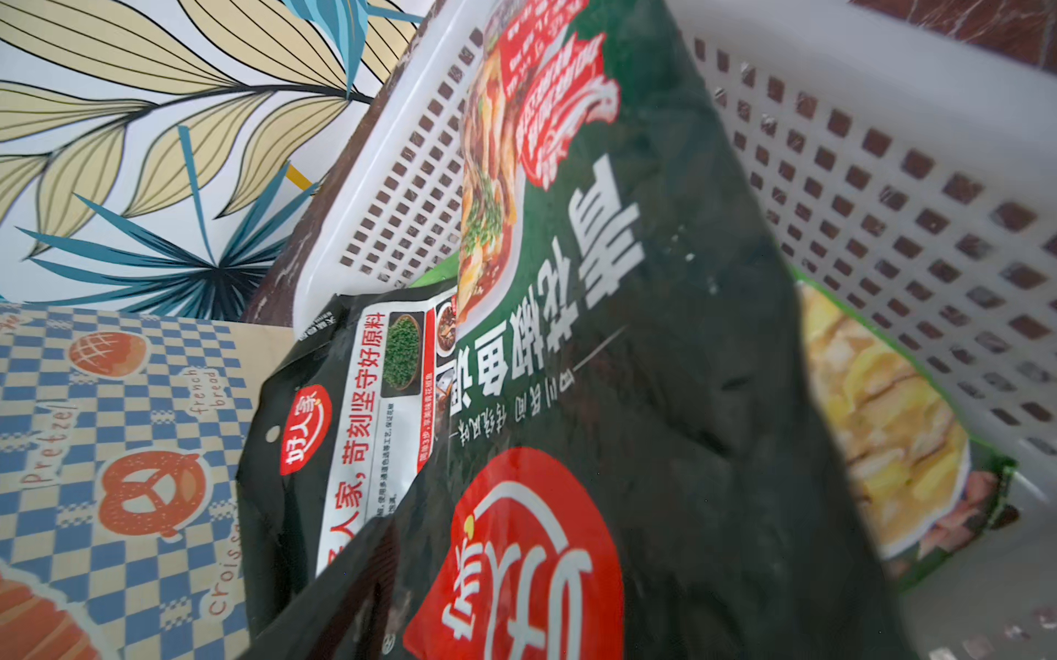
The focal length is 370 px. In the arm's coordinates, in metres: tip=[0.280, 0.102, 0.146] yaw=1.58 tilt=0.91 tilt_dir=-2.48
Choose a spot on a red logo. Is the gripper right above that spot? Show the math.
Red logo: pixel (310, 413)
Spot straight below the gripper: (521, 536)
Gap right in the image ≈ -0.164 m
Gap up in the image ≈ 0.028 m
Image right, in the arm's axes = (cos(yaw), sin(yaw)) = (cos(1.58), sin(1.58)) = (-0.009, 1.000)
Image up, in the arm's axes = (-sin(yaw), cos(yaw)) = (-1.000, -0.009)
Move = gap right × image right + gap up × image up = -0.164 × (-0.009, 1.000) + 0.028 × (-1.000, -0.009) = (-0.027, -0.164) m
Goal = tip + move = (0.280, 0.102) + (-0.027, -0.164) = (0.253, -0.062) m
Distance to move = √((-0.027)² + (-0.164)²) = 0.166 m
Lined up (within 0.02 m)? 0.166 ≥ 0.02, so no
